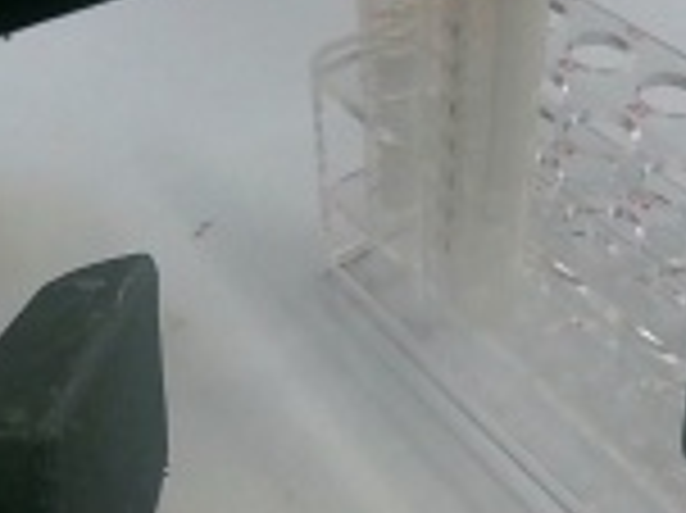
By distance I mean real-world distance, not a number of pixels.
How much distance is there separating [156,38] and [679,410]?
27.7 centimetres

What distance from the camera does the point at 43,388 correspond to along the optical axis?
78 millimetres

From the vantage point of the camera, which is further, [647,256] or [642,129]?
[642,129]

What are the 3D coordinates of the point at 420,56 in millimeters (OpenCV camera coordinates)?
(17, -45, 226)

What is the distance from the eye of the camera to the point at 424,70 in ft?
0.745

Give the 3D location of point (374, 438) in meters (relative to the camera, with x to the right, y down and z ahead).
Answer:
(0.008, 0.047, 0.254)

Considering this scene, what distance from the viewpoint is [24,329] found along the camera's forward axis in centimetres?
8.9

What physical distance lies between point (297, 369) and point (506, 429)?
60mm

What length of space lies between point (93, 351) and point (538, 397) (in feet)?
0.548

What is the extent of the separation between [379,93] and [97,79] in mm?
175

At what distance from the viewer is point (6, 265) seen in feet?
1.010

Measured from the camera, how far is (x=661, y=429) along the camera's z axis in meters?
0.197

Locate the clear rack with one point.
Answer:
(670,247)

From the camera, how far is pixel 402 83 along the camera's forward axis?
23.5 cm

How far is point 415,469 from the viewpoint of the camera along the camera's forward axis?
246mm

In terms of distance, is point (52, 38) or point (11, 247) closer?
point (11, 247)

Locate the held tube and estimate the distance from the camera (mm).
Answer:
(497, 43), 148 mm

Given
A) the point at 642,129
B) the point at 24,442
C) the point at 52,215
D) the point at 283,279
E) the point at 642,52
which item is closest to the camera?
the point at 24,442

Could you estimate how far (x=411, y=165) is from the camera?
247 mm
